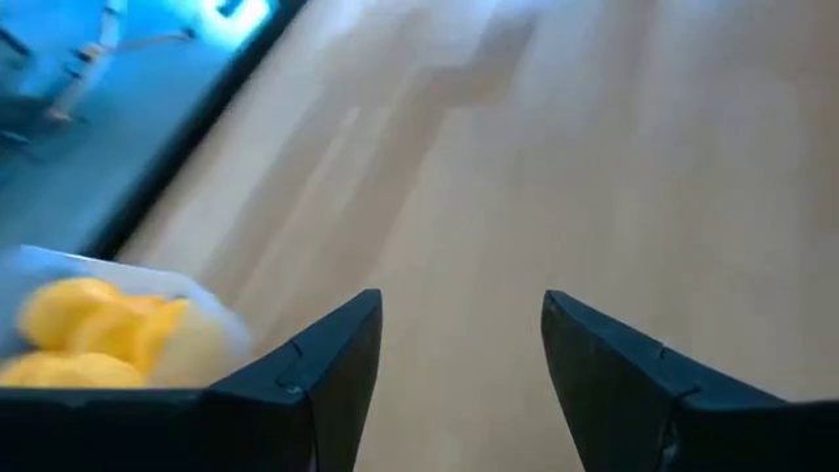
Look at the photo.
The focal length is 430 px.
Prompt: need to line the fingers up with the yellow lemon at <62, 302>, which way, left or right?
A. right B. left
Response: B

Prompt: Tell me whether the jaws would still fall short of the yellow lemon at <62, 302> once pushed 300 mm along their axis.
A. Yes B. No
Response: B

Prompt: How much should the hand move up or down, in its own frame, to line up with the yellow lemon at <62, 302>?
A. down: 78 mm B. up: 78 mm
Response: A

